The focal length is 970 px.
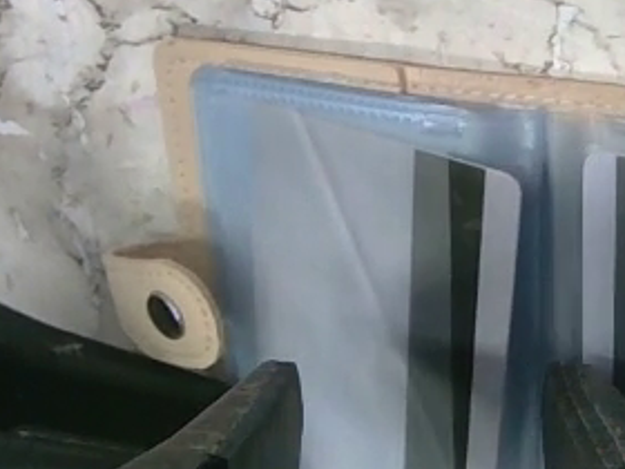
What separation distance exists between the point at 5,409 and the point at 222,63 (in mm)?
78

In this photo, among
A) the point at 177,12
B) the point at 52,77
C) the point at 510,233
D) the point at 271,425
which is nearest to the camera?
the point at 271,425

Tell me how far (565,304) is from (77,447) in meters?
0.092

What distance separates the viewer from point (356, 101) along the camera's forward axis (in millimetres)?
163

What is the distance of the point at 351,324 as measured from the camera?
0.177 metres

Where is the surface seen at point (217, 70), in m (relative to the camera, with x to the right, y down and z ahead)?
(-0.017, -0.030, 0.187)

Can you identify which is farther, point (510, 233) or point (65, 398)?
point (65, 398)

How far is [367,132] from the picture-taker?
6.41 inches

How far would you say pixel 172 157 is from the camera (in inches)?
8.06

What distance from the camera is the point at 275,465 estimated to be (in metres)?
0.129

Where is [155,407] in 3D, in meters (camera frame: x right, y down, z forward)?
(-0.030, 0.034, 0.196)

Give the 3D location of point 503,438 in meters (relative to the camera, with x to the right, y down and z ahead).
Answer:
(0.033, 0.035, 0.161)

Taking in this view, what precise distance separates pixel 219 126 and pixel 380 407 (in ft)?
0.200

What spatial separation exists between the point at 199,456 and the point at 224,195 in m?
0.094

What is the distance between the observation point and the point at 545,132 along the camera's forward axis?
142mm

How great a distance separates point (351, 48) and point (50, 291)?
124 millimetres

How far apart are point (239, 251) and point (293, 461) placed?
6.1 cm

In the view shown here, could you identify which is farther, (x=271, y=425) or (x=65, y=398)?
(x=65, y=398)

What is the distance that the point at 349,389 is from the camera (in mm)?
182

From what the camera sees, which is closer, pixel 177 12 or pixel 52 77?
pixel 177 12

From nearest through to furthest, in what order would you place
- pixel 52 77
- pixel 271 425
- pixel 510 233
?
1. pixel 271 425
2. pixel 510 233
3. pixel 52 77

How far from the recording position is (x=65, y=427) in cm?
19.6

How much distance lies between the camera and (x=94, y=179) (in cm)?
22.6
